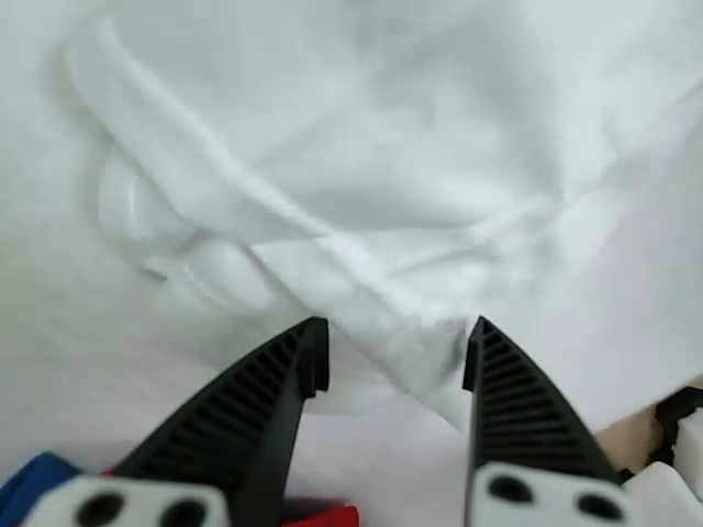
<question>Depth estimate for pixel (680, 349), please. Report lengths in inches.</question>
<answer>6.9 inches</answer>
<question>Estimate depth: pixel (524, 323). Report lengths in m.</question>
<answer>0.166 meters</answer>
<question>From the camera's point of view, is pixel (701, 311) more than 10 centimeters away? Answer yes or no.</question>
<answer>Yes</answer>
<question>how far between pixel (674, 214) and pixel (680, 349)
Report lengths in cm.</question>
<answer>5.4 centimeters</answer>
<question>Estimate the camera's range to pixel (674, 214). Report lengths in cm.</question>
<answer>15.2 centimeters</answer>
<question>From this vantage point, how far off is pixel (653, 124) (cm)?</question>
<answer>13.8 centimeters</answer>
